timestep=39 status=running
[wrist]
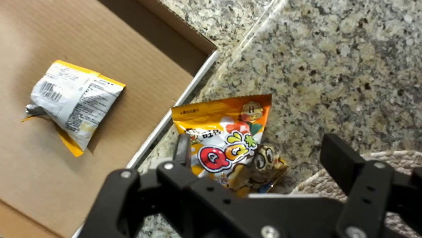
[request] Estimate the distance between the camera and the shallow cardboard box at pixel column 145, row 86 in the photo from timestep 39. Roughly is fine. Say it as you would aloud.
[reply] Thirty-three centimetres
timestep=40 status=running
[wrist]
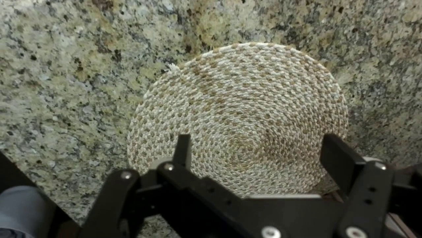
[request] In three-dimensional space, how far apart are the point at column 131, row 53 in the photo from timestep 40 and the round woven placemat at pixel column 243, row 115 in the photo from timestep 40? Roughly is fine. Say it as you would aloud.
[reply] Nineteen centimetres
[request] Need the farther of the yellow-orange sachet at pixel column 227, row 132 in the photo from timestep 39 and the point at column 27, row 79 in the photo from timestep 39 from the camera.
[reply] The point at column 27, row 79 in the photo from timestep 39
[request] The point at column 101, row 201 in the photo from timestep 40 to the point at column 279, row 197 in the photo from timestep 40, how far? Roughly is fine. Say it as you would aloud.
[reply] Seven centimetres
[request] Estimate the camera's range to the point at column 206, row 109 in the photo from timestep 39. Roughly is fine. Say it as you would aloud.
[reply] Twenty-two centimetres
